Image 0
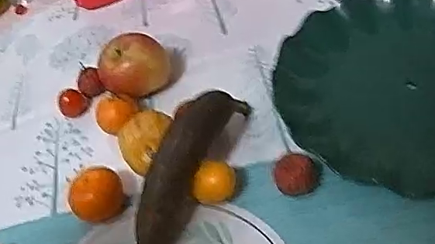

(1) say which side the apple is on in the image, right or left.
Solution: Left
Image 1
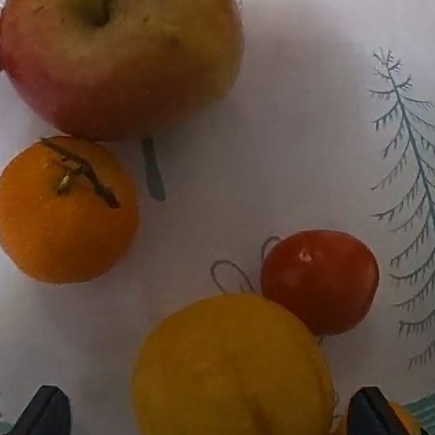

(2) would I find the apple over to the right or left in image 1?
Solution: Left
